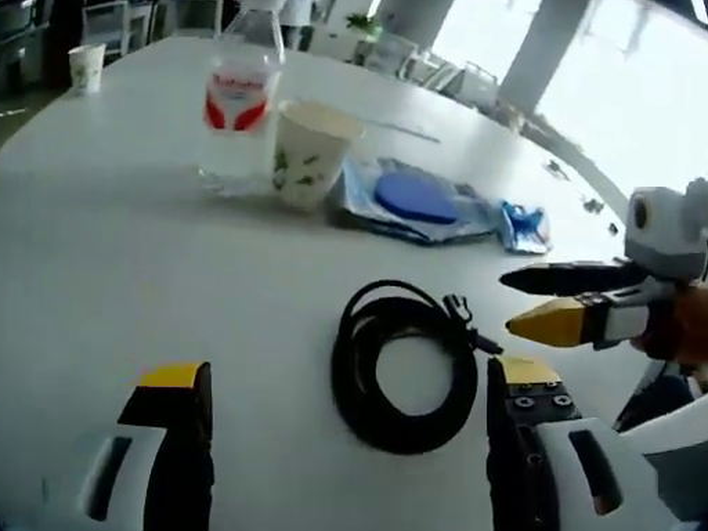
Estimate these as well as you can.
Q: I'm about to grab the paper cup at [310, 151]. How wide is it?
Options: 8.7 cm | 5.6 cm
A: 5.6 cm
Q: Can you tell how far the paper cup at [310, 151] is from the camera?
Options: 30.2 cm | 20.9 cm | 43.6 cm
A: 20.9 cm
